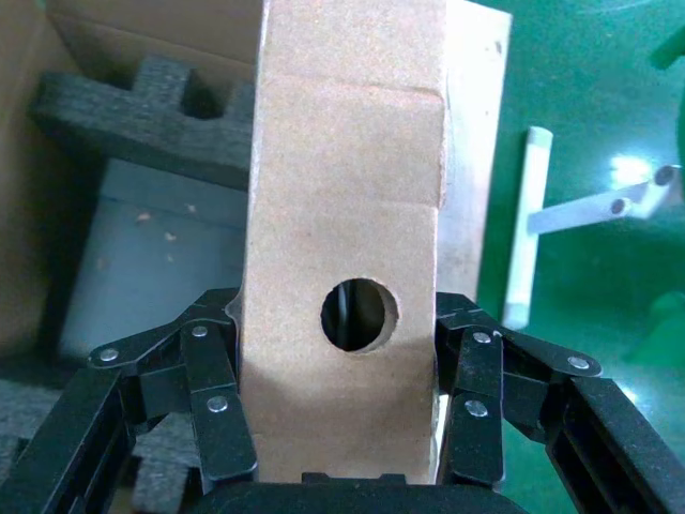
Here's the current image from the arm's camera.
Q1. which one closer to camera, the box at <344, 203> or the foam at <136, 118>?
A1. The box, by the look of it.

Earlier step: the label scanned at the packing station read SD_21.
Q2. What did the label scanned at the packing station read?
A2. The scanned label read SD_21.

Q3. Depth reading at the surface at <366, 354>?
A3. Roughly 121 mm.

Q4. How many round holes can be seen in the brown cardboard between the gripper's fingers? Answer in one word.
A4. One

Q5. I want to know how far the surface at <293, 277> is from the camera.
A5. Close to 117 mm.

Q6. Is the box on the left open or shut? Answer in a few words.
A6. It is open.

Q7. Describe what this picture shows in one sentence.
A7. A black gripper is around a piece of brown cardboard, with a box containing dark grey foam on the left and a white T-shaped object on a green surface to the right.

